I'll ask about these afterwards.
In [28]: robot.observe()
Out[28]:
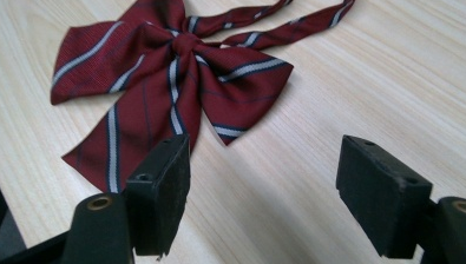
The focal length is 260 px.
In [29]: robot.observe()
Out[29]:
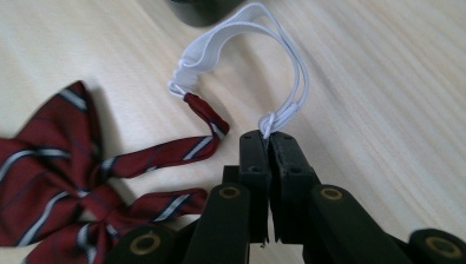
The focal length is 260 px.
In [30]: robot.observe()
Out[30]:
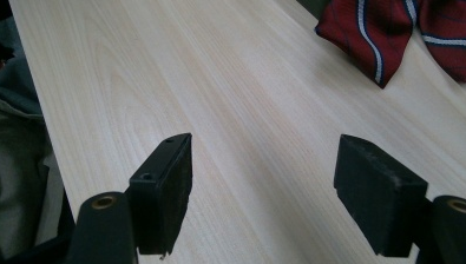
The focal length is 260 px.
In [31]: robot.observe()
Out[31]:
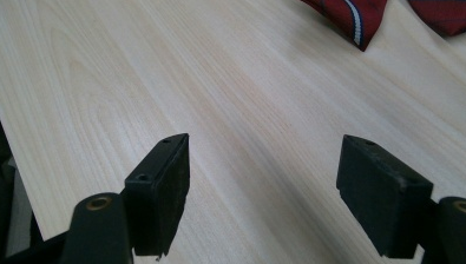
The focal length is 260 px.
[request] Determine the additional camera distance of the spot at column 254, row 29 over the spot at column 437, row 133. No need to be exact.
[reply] 0.04 m
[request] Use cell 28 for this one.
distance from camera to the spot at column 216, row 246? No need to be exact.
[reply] 0.13 m
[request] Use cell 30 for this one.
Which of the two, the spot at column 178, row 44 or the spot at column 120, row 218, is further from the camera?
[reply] The spot at column 178, row 44
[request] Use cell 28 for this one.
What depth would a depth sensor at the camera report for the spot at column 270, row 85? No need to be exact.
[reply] 0.14 m
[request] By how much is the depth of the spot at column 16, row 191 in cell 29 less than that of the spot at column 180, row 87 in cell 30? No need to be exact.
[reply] 0.06 m
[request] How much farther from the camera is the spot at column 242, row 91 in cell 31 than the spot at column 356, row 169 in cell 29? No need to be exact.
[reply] 0.02 m
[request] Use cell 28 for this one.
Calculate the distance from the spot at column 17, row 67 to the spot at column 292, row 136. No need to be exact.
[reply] 0.20 m
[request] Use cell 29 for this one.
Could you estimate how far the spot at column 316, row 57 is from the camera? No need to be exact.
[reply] 0.14 m
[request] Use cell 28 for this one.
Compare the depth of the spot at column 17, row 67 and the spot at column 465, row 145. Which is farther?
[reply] The spot at column 17, row 67
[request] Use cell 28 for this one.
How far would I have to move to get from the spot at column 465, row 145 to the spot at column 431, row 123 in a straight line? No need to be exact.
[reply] 0.02 m
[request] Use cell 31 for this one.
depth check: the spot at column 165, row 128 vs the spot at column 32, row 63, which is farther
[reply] The spot at column 32, row 63
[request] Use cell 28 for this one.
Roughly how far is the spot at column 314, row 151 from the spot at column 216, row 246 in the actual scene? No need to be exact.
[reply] 0.07 m
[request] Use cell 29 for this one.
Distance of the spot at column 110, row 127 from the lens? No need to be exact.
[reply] 0.15 m
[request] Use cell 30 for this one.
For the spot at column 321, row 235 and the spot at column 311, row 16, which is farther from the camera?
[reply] The spot at column 311, row 16
